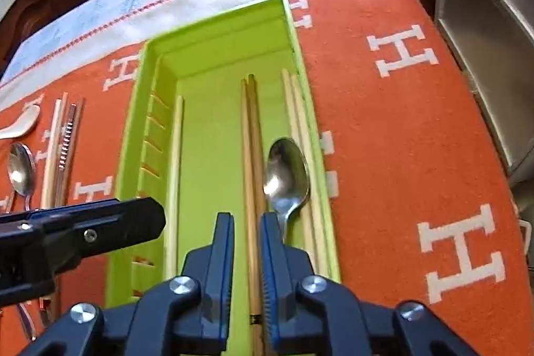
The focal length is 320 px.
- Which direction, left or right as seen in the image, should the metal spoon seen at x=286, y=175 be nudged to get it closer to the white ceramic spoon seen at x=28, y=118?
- Left
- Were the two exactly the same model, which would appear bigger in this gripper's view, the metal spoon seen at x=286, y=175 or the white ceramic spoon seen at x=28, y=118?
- The metal spoon
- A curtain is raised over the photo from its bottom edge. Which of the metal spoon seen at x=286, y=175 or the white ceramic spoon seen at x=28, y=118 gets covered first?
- The metal spoon
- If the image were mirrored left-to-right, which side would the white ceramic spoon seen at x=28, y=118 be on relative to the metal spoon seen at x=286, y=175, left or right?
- Right
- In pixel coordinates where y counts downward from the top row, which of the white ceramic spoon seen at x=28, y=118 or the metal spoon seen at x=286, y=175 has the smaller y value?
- The white ceramic spoon
